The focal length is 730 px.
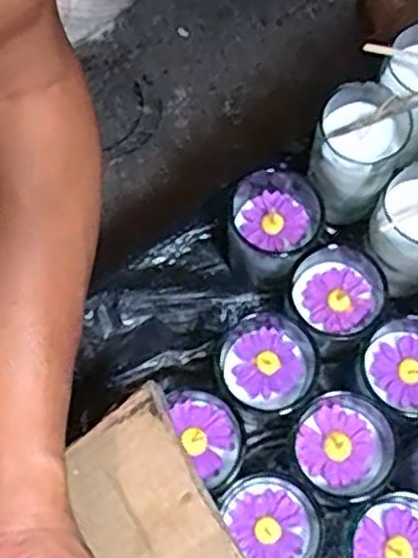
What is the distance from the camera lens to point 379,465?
51.1cm

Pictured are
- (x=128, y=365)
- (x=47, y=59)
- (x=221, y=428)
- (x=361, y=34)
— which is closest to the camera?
(x=47, y=59)

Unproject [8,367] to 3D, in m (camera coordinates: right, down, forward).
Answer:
(-0.107, 0.047, 0.392)

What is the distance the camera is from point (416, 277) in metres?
0.545

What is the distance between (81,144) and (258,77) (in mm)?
1157

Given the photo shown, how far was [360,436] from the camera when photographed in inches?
20.46

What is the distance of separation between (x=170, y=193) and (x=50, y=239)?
1.157 metres

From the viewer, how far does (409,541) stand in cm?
49.3

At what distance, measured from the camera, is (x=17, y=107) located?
0.375 metres

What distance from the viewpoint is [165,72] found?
1.499 meters

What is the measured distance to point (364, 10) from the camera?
4.792ft

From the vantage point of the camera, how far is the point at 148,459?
400 mm

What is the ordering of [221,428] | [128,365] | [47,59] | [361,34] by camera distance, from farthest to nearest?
1. [361,34]
2. [128,365]
3. [221,428]
4. [47,59]

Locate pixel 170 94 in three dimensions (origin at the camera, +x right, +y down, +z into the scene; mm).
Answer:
(-79, -383, 1493)

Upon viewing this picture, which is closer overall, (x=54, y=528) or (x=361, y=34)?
(x=54, y=528)

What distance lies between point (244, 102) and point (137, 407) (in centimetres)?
117.4

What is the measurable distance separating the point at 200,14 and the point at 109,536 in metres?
1.303

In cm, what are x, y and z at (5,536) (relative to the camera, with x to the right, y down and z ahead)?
(-10.6, 13.4, 38.6)

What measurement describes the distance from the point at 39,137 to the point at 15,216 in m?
0.043

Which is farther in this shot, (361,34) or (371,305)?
(361,34)

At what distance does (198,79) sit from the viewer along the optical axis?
59.01 inches

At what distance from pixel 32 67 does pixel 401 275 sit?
1.050 ft

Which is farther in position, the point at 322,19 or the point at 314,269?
the point at 322,19
